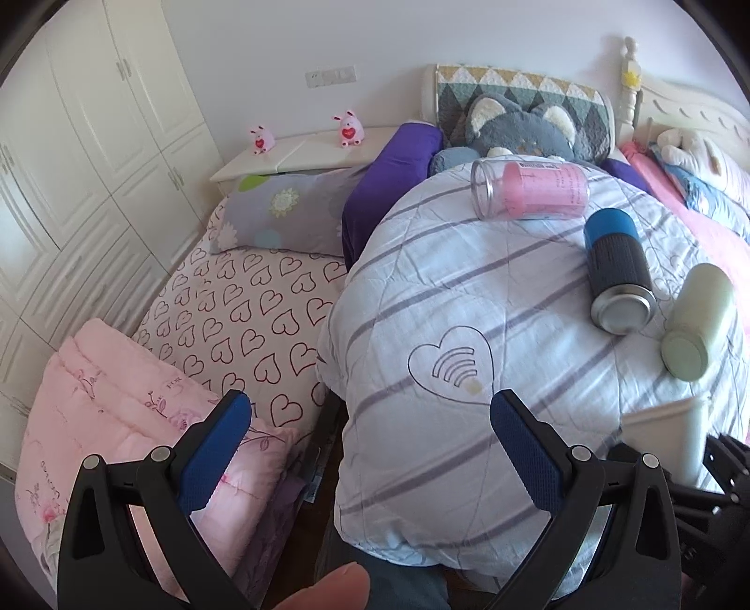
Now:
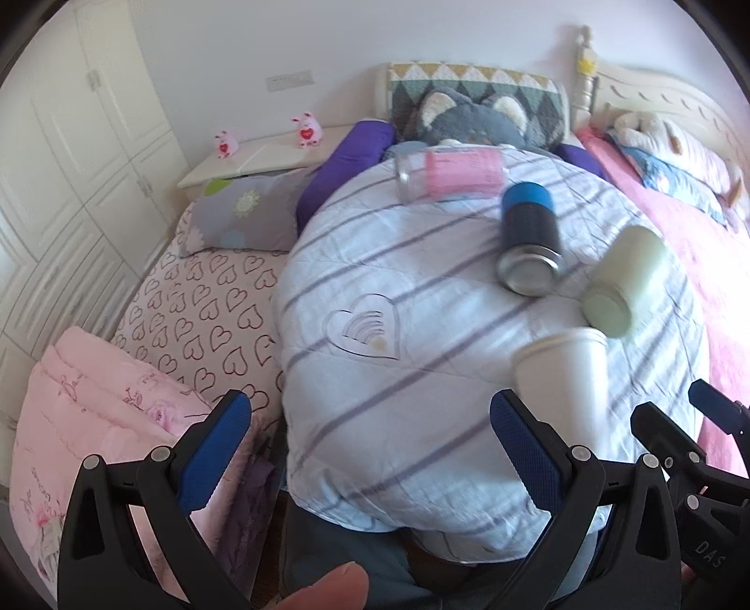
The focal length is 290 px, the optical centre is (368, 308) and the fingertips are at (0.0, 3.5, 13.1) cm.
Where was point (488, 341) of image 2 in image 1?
[582, 386]
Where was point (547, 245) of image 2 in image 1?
[645, 284]
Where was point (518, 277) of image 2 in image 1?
[611, 315]
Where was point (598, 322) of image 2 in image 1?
[676, 366]
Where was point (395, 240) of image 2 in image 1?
[479, 262]
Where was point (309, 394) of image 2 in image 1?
[390, 443]
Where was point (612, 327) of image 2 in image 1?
[689, 372]
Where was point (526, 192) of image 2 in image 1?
[616, 220]
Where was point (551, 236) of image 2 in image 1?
[646, 275]
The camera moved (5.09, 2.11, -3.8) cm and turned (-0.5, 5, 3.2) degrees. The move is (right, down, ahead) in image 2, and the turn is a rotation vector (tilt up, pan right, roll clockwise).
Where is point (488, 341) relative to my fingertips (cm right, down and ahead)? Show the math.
In image 1: (582, 386)
Lens distortion: too large to triangulate
Estimated depth ≈ 22.0 cm
Right of the camera ≈ 9.8 cm
Down from the camera ≈ 2.7 cm
Offset = (right, down, depth) - fingertips = (9.8, 2.7, 22.0) - (0.0, 3.5, 13.1) = (9.8, -0.8, 8.9) cm
Would the fingertips close on that exact spot? no
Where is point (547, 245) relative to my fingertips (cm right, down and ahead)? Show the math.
In image 1: (645, 284)
Lens distortion: too large to triangulate
Estimated depth ≈ 20.1 cm
Right of the camera ≈ 14.7 cm
Down from the camera ≈ -5.2 cm
Offset = (right, down, depth) - fingertips = (14.7, -5.2, 20.1) - (0.0, 3.5, 13.1) = (14.7, -8.7, 7.0) cm
Would the fingertips close on that exact spot? no
